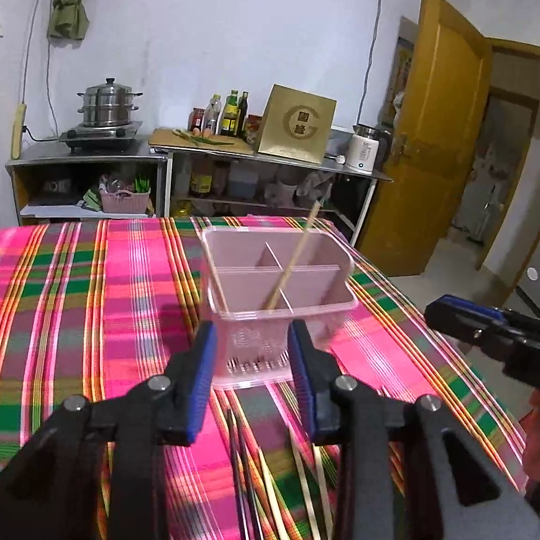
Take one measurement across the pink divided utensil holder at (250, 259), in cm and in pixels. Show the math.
Physical span ~ 17.1 cm
Edge pixels: (279, 228), (279, 381)
Span in the image = 381 - 228 = 153 px
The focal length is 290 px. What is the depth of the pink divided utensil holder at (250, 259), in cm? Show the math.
Depth = focal length * physical span / span in the image = 290 * 17.1 / 153 = 32.4 cm
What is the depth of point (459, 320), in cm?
12.8
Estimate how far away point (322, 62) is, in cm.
135.2
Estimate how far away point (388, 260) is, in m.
1.791
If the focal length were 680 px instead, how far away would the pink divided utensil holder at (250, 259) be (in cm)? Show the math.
Depth = focal length * physical span / span in the image = 680 * 17.1 / 153 = 76.0 cm
